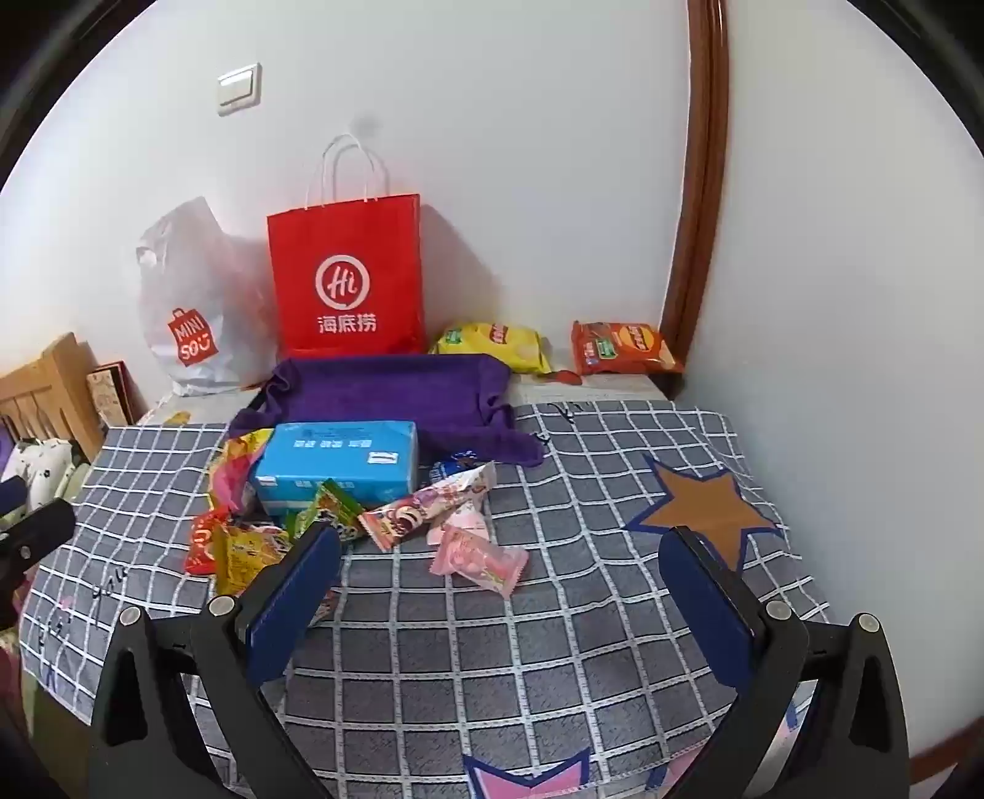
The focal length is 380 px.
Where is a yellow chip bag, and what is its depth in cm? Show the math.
Pixel: (517, 348)
Endpoints: (444, 332), (545, 355)
Apparent size = sqrt((545 - 444)^2 + (355 - 332)^2) = 104 px
True size ≈ 16.6 cm
Distance from the camera = focal length * true size / apparent size = 380 * 16.6 / 104 = 60.7 cm
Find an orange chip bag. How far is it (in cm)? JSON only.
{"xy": [623, 348], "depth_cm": 62.4}
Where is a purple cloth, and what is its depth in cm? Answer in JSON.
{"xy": [452, 395], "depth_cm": 51.6}
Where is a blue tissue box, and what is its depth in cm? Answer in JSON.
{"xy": [370, 459], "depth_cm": 31.9}
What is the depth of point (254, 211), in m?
0.477
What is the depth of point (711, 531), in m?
0.321
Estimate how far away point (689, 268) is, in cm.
59.5
